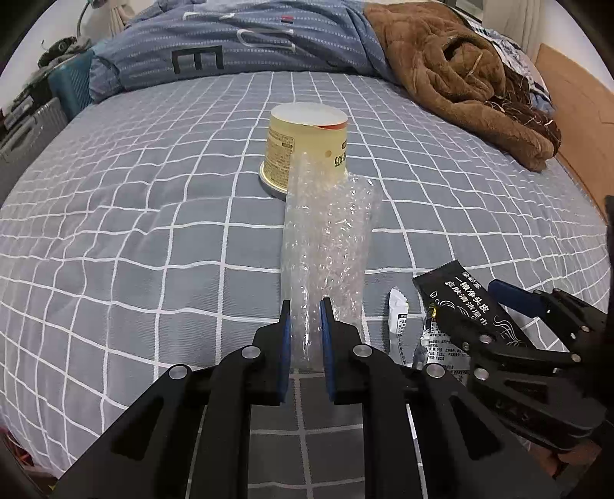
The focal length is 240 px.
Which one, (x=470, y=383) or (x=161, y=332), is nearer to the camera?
(x=470, y=383)

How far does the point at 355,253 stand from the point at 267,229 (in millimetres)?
75

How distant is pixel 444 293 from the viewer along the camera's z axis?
157 mm

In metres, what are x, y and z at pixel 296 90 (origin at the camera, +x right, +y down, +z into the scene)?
(-0.018, -0.344, 0.417)

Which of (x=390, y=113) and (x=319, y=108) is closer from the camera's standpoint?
(x=319, y=108)

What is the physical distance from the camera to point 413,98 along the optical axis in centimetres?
46.1

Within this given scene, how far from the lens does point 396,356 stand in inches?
5.44

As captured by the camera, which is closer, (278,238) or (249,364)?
(249,364)

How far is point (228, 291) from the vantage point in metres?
0.151

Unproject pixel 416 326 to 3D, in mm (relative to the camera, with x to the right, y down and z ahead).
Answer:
(80, 53, 151)

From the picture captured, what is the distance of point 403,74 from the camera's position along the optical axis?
1.474 ft

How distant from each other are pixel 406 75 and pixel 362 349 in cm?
66.1

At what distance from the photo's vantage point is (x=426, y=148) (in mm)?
303

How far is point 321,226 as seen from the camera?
0.139 metres

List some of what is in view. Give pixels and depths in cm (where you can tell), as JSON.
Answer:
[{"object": "blue striped duvet", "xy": [237, 50]}, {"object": "upside-down yellow paper cup", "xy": [307, 146], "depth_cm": 16.7}, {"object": "clear bubble-wrap bag", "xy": [325, 245]}, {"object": "grey checked sheet", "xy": [153, 230], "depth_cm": 17.6}, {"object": "brown fleece garment", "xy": [460, 73]}]

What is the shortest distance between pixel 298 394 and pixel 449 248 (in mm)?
176

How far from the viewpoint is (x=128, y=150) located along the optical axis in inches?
10.01

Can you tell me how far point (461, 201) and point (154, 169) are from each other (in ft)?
1.201
